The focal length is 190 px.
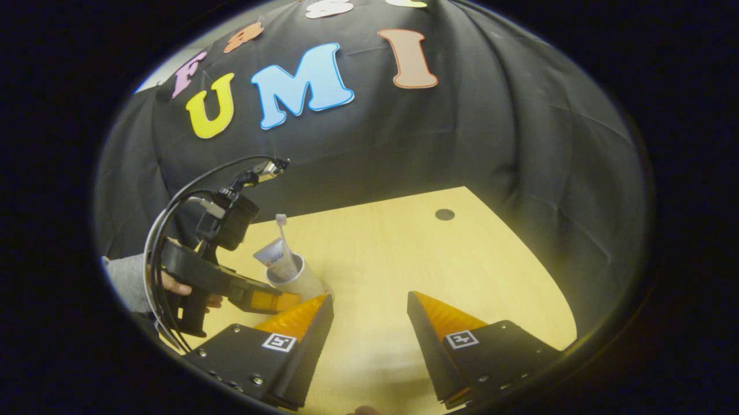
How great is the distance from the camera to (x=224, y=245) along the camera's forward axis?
0.177 metres

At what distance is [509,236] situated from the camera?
0.364 meters

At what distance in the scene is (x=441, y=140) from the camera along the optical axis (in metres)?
0.572

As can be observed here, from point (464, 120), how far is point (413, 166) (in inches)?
10.81

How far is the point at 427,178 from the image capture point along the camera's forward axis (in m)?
0.654

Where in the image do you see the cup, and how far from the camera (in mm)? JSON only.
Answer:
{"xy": [299, 280], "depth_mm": 267}

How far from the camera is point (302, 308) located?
0.117 meters

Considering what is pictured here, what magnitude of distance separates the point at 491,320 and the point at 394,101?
0.685 metres

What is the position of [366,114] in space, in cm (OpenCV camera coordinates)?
(-1.4, -35.8, 52.1)

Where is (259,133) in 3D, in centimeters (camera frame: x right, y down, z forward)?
(-42.1, -33.9, 54.8)

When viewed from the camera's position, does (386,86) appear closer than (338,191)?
Yes

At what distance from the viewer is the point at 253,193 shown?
67.3cm

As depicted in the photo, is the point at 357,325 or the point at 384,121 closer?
the point at 357,325

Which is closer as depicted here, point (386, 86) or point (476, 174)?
point (386, 86)

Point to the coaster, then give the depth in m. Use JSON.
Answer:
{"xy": [332, 289], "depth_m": 0.345}

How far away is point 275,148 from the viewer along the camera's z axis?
1.912 ft

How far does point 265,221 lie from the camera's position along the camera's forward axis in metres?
0.744

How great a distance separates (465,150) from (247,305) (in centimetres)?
75.8

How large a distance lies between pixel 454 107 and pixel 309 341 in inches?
28.46
